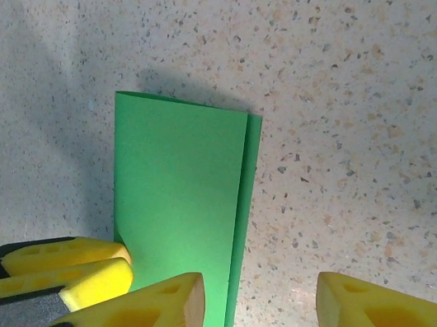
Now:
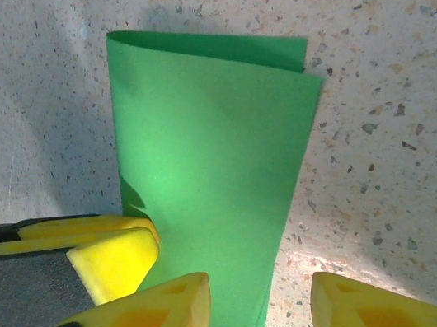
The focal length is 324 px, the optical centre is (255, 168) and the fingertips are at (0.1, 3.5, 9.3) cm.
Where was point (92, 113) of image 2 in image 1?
[98, 166]
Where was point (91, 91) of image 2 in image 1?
[97, 148]
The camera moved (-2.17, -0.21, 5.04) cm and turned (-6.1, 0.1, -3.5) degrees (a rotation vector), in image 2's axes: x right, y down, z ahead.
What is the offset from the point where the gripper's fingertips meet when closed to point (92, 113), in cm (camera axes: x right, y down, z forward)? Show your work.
In image 1: (98, 166)
Lens distortion: small
Without the rotation = (98, 166) rotated by (6.1, -0.1, 3.5) degrees = (98, 122)
Shift in y = 122 − 113 = 9 px, too small to triangulate
Depth ≈ 19.0 cm
Right of the camera = (x − centre x) × depth ÷ focal length = (92 − 255) × 19.0 ÷ 324 = -9.6 cm
Down from the camera = (y − centre y) × depth ÷ focal length = (113 − 168) × 19.0 ÷ 324 = -3.2 cm
From the fingertips = (right, down, depth) − fingertips = (-9.6, -3.2, 19.0) − (0.1, 3.5, 9.3) = (-9.7, -6.7, 9.7) cm
Between the fingers? no
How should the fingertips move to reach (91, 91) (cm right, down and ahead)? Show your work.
In image 1: (97, 148)
Lens distortion: small, but the parallax is too slight for a reliable depth
Depth ≈ 18.6 cm
Right of the camera = (x − centre x) × depth ÷ focal length = (91 − 255) × 18.6 ÷ 324 = -9.4 cm
Down from the camera = (y − centre y) × depth ÷ focal length = (91 − 168) × 18.6 ÷ 324 = -4.4 cm
From the fingertips = (right, down, depth) − fingertips = (-9.4, -4.4, 18.6) − (0.1, 3.5, 9.3) = (-9.5, -7.9, 9.3) cm
Between the fingers? no
